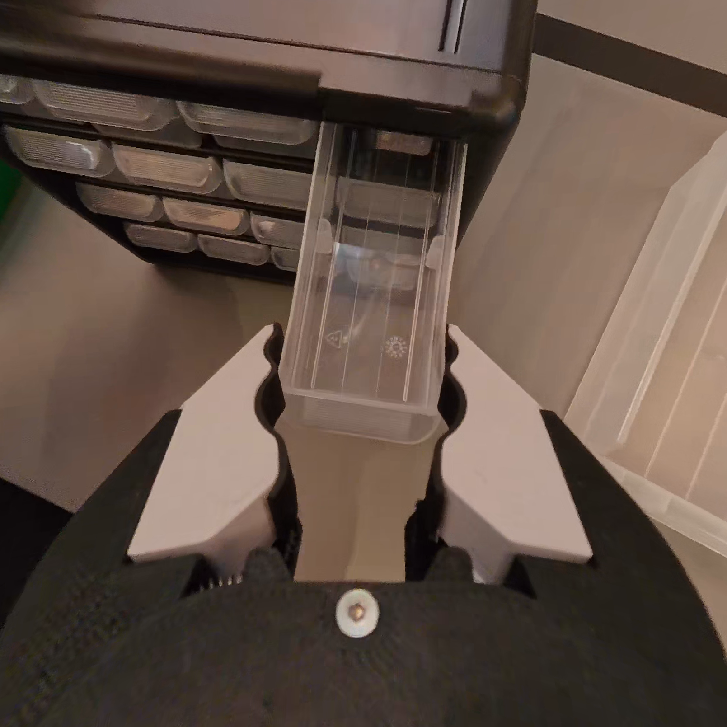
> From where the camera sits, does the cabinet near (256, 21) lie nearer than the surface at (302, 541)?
Yes
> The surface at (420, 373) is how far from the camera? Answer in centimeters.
12.5cm.
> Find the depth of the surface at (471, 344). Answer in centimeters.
Approximately 11.7cm.
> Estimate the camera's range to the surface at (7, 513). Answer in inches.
Somewhere near 12.1in.
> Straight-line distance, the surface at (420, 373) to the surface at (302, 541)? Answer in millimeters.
I'd say 235mm.
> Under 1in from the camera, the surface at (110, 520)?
No
